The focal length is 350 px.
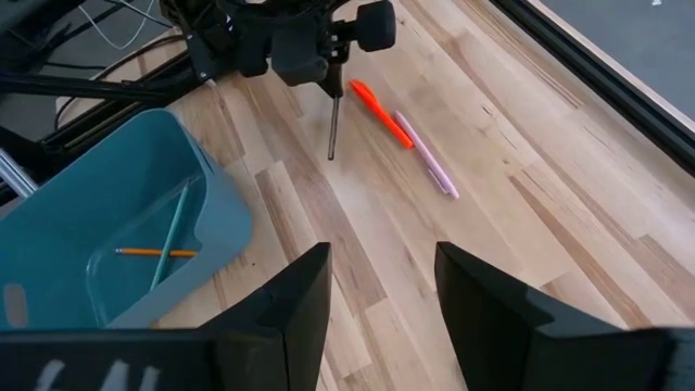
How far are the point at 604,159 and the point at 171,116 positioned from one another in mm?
485

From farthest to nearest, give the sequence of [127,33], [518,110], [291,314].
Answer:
1. [127,33]
2. [518,110]
3. [291,314]

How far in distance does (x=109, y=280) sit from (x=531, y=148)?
0.571m

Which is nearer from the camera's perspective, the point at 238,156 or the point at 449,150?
the point at 449,150

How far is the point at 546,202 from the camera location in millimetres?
374

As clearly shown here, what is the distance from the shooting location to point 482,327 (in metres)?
0.075

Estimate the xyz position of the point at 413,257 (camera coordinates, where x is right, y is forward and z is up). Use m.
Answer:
(0.066, 0.389, -0.068)

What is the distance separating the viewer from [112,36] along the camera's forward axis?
2269 millimetres

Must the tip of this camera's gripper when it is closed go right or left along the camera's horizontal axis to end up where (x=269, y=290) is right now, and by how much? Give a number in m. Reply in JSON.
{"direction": "left", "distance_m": 0.028}

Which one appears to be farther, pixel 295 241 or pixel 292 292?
pixel 295 241

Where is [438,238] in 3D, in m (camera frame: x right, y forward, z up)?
(0.093, 0.390, -0.047)

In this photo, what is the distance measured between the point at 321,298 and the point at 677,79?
69.26 inches

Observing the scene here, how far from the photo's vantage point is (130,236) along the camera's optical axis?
1.640 ft

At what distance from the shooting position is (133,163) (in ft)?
1.488

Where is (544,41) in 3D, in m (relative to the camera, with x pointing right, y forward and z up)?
(0.242, 0.444, 0.195)

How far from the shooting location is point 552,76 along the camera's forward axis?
1.402 ft

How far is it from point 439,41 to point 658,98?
0.865ft

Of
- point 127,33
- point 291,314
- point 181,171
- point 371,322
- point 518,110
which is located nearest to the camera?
point 291,314

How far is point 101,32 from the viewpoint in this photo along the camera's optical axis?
2.256 metres

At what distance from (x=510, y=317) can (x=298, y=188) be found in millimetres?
411

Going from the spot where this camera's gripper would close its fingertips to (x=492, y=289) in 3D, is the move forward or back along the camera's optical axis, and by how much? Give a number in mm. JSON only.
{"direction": "back", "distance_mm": 36}

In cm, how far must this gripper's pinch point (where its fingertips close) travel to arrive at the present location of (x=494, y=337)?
4.4

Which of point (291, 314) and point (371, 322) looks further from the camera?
point (371, 322)

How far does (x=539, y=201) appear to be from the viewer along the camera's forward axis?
0.376 meters

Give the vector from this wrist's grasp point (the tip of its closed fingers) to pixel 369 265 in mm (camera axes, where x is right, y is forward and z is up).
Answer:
(8, 289, -60)

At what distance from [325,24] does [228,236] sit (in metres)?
0.252

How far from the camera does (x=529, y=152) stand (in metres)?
0.399
